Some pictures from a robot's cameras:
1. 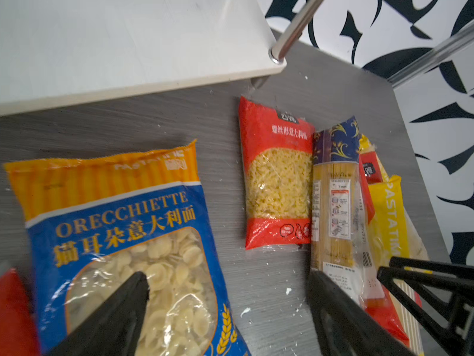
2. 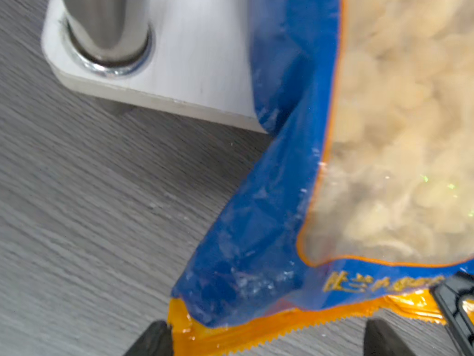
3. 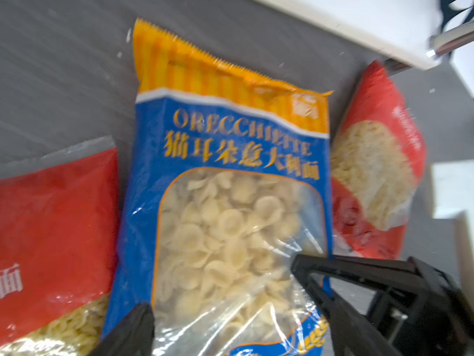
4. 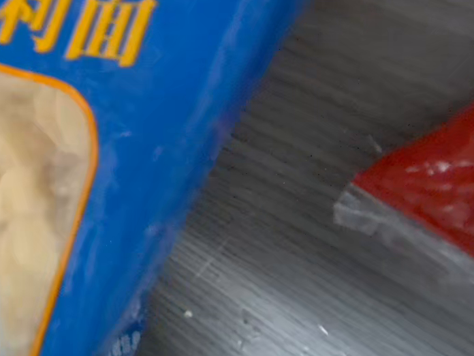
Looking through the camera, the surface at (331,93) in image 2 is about 90 mm away.
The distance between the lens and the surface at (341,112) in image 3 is 336 mm.
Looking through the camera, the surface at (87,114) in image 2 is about 171 mm away.
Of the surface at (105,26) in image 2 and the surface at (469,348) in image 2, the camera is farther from the surface at (469,348) in image 2.
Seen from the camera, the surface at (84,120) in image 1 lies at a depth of 232 mm.
